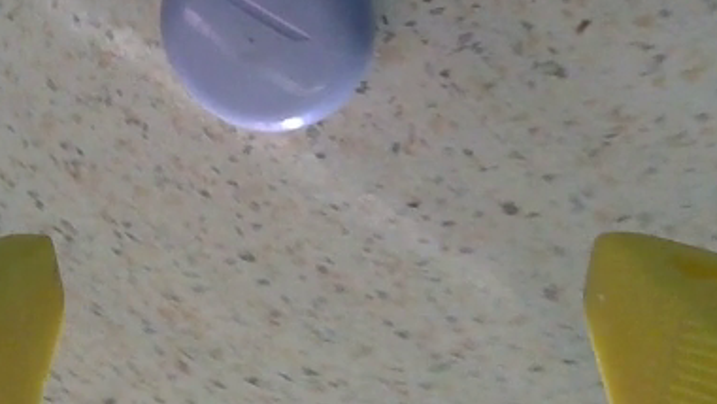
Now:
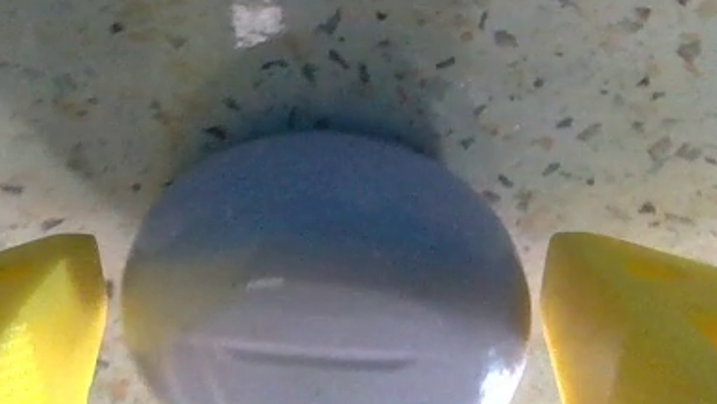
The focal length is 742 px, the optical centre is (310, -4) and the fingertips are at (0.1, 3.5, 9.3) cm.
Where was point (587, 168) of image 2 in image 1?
[427, 33]
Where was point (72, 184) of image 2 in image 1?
out of view
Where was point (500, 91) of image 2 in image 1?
out of view
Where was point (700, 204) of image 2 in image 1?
[470, 85]
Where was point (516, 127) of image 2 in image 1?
out of view
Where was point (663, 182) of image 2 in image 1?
[458, 60]
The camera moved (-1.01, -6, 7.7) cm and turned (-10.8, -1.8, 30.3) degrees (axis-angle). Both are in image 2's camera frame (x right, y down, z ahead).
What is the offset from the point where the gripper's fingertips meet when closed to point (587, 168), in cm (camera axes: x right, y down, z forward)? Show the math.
Match in image 1: (427, 33)
Lens distortion: small
With the camera's turn undone = (427, 33) rotated by (10.8, 1.8, -30.3) degrees = (418, -173)
Parallax in y = -173 - 168 = -341 px
Pixels from centre = -173 - (-4) = -169 px
Depth = (focal length * move down - pixels from centre * move ahead) / parallax = (742 * (-6) - (-169) * 7.7) / (-341) = (-4452 - (-1301.3)) / (-341) = -3150.7 / (-341) = 9.2 cm
Right of the camera = (x - centre x) * depth / focal length = (587 - 310) * 9.2 / 742 = 3.4 cm
Down from the camera = (y - centre y) * depth / focal length = (168 - (-4)) * 9.2 / 742 = 2.1 cm
Offset = (right, down, depth) - fingertips = (3.4, 2.1, 9.2) - (0.1, 3.5, 9.3) = (3.3, -1.4, -0.1) cm
Would the fingertips close on that exact spot? maybe
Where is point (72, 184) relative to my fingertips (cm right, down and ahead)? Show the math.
Match in image 1: out of view, so can't triangulate
Depth ≈ 9.9 cm
Right of the camera = (x - centre x) * depth / focal length = (72 - 310) * 9.9 / 742 = -3.2 cm
Down from the camera = (y - centre y) * depth / focal length = (184 - (-4)) * 9.9 / 742 = 2.5 cm
Offset = (right, down, depth) - fingertips = (-3.2, 2.5, 9.9) - (0.1, 3.5, 9.3) = (-3.3, -1.0, 0.6) cm
Would the fingertips close on that exact spot? maybe
